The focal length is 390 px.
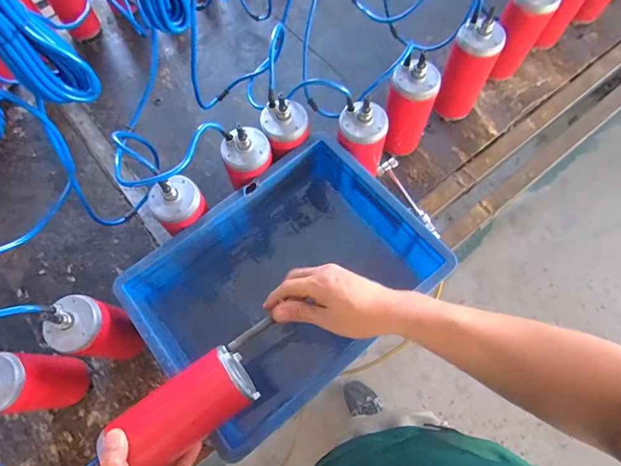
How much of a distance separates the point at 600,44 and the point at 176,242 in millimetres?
935

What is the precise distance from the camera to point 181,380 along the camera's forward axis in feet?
1.46

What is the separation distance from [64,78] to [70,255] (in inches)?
15.49

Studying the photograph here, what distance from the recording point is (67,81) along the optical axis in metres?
0.42

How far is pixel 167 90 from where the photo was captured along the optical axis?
833 mm

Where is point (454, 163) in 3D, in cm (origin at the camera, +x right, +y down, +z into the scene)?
(27.3, -13.1, 76.6)

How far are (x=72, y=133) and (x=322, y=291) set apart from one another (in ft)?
2.27

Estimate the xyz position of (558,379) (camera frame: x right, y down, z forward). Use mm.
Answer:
(231, 138, 372)

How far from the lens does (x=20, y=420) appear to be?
1.940ft

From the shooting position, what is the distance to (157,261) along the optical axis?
566mm

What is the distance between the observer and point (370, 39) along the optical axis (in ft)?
2.80

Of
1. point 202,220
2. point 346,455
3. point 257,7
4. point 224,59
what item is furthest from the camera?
point 257,7

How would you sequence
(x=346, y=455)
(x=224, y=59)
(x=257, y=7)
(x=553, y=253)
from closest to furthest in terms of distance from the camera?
(x=346, y=455)
(x=224, y=59)
(x=257, y=7)
(x=553, y=253)

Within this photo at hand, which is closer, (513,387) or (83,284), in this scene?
(513,387)

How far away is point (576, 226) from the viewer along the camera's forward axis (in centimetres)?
150.3

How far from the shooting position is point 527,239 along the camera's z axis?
4.898 feet

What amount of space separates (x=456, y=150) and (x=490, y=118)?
0.11m

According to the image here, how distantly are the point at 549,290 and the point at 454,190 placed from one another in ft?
3.07

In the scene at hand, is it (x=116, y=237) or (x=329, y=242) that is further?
(x=329, y=242)

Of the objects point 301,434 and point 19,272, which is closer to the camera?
point 19,272

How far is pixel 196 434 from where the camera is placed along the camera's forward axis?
445 mm

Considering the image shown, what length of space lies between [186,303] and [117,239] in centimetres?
21.0

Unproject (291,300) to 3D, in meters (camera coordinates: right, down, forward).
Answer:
(-0.023, 0.078, 0.446)
